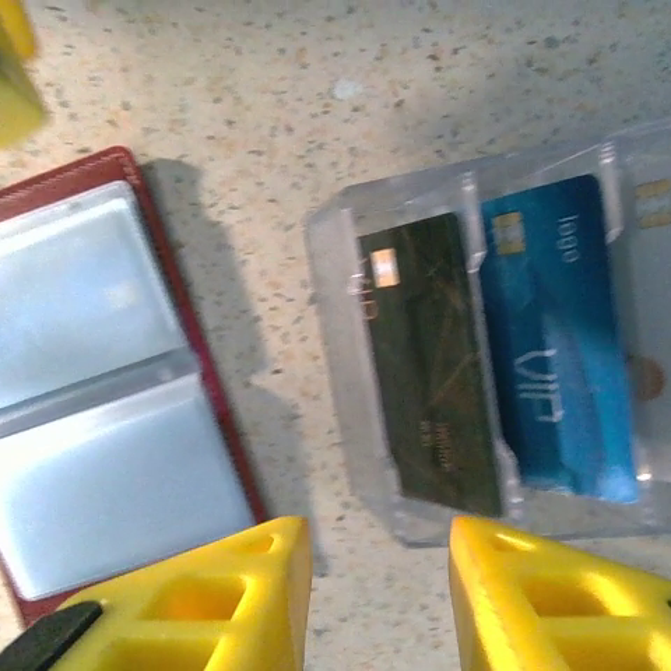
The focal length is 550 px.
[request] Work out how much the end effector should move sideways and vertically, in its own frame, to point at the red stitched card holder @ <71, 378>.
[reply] The alignment correction needed for the red stitched card holder @ <71, 378> in the end effector's frame is 10.8 centimetres left and 2.5 centimetres down.
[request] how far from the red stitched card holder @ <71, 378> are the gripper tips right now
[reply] Straight-line range from the fingertips to the red stitched card holder @ <71, 378>: 14.8 centimetres.
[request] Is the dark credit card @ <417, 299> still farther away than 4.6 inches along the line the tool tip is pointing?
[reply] No.
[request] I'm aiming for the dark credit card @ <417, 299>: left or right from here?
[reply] Aligning the TCP with the dark credit card @ <417, 299> requires a shift to the right.
